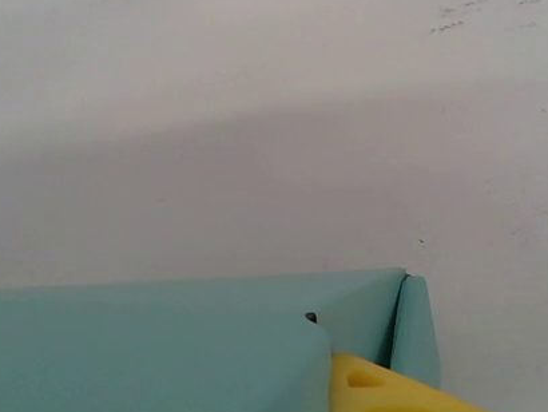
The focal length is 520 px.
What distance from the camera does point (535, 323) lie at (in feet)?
0.586

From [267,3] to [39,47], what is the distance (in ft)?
0.502

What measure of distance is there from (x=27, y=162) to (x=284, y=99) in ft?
0.483

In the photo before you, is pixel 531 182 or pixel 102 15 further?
pixel 102 15

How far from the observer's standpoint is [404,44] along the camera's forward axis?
24.7 centimetres

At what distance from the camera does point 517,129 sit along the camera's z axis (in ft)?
0.692

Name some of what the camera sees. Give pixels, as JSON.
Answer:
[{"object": "teal panel", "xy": [114, 353]}]

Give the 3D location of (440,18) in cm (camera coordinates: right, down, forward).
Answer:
(8.2, -9.2, 24.7)

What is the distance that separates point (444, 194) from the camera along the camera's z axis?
0.686 ft

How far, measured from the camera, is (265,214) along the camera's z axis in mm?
232

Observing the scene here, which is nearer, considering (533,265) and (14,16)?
(533,265)

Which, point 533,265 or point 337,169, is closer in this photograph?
point 533,265

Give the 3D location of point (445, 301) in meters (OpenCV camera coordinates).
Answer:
(0.064, 0.035, 0.192)

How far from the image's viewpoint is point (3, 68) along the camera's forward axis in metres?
0.336

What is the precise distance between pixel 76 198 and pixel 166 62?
89 millimetres

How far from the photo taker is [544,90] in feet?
0.703

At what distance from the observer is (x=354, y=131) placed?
0.772 ft

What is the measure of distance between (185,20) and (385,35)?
0.396ft
